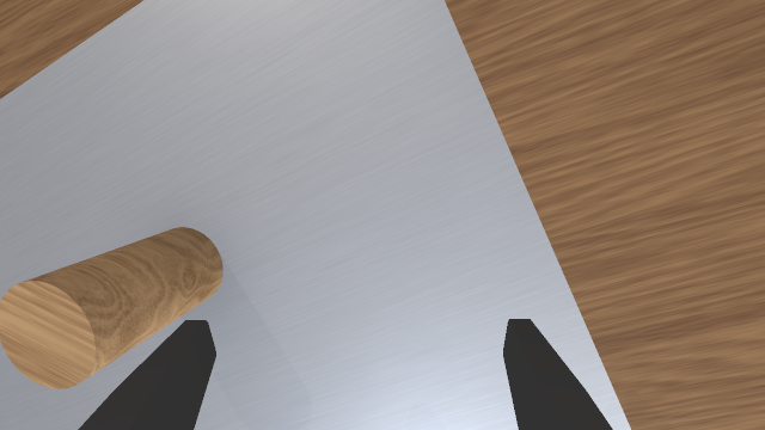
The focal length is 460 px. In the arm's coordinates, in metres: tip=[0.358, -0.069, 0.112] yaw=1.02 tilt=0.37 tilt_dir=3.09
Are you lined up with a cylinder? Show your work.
Cylinder: at (105, 305)
Where the gripper would land: (399, 261)
Offset right in the picture ≈ -0.092 m
Offset up in the picture ≈ 0.002 m
Picture right, in the arm's axes = (cos(yaw), sin(yaw)) = (cos(1.02), sin(1.02)) = (0.523, 0.852)
Picture up, in the arm's axes = (-sin(yaw), cos(yaw)) = (-0.852, 0.523)
Move = offset right * picture right + offset up * picture up = -0.092 * (0.523, 0.852) + 0.002 * (-0.852, 0.523) = (-0.050, -0.077) m
New position = tip + move = (0.358, -0.069) + (-0.050, -0.077) = (0.308, -0.146) m
Distance to move = sqrt((-0.050)^2 + (-0.077)^2) = 0.092 m
Lined up (within 0.02 m)? 0.092 >= 0.02, so no
